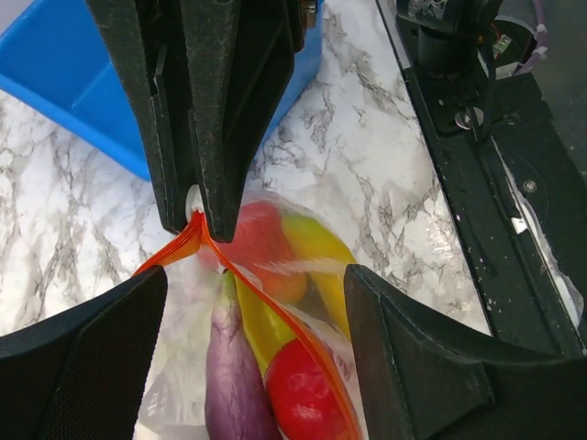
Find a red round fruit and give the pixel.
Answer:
[304,393]

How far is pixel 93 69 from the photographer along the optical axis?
2.002 ft

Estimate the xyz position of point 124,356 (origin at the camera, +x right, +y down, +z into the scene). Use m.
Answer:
(-0.047, 0.038, 0.106)

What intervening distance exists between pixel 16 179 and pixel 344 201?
49.5 centimetres

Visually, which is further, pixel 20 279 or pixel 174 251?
pixel 20 279

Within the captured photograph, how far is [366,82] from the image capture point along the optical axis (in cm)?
50.2

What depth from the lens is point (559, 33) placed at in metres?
0.463

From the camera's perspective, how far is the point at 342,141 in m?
0.474

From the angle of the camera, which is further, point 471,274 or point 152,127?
point 471,274

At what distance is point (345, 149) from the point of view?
1.540ft

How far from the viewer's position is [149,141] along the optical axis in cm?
12.2

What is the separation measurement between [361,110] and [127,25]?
16.17 inches

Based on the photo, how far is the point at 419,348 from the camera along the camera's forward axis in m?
0.083

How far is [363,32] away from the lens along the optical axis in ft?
1.761

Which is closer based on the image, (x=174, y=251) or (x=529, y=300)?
(x=174, y=251)

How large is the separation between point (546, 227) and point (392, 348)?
35.1cm

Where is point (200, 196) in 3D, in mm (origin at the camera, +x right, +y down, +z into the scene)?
(-33, -8, 138)

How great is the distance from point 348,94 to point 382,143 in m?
0.085
